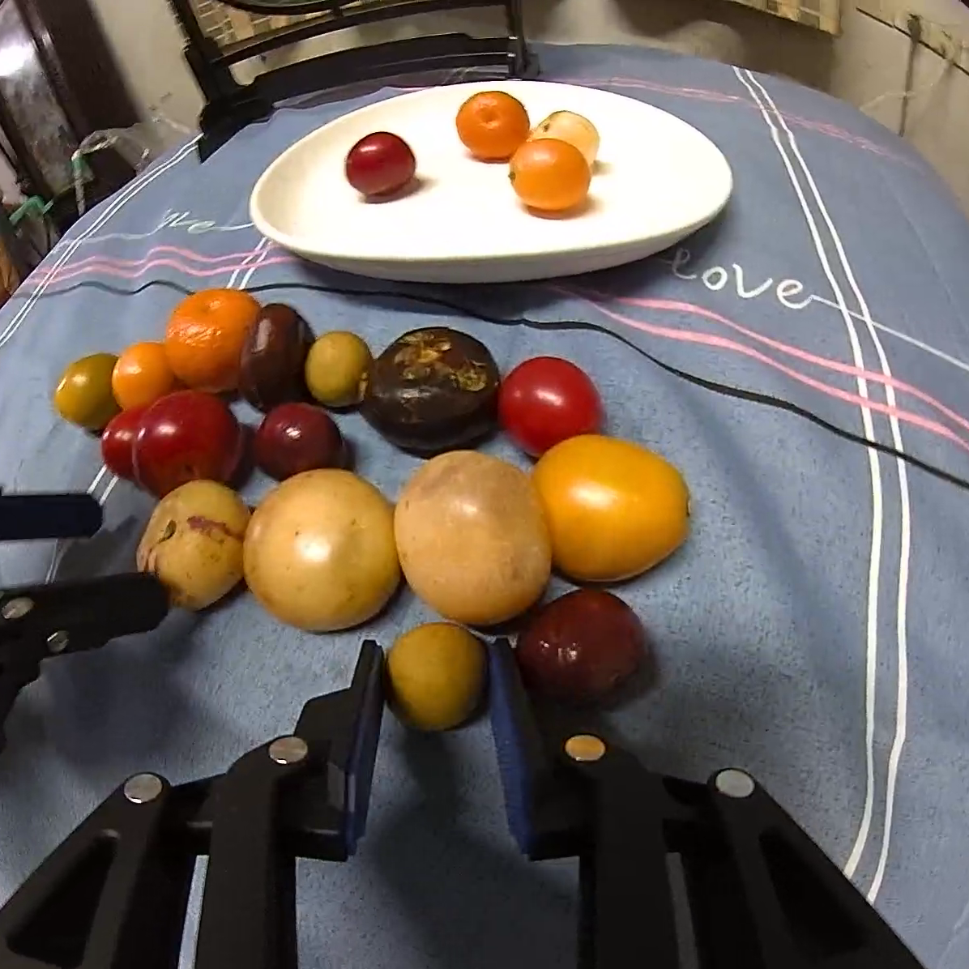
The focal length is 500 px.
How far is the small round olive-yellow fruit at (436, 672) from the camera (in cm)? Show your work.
True size ≈ 2.6 cm
Endpoints: (436, 622), (436, 732)
Size in the image = 732 - 622 = 110 px
Depth = focal length · true size / size in the image = 500 · 2.6 / 110 = 11.8 cm
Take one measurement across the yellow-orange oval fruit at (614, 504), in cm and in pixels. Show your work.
True size ≈ 3.6 cm
Endpoints: (597, 434), (633, 578)
Size in the image = √((633 - 597)² + (578 - 434)²) = 148 px
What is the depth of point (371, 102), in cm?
34.2
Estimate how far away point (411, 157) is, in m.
0.207
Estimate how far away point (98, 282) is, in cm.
28.3
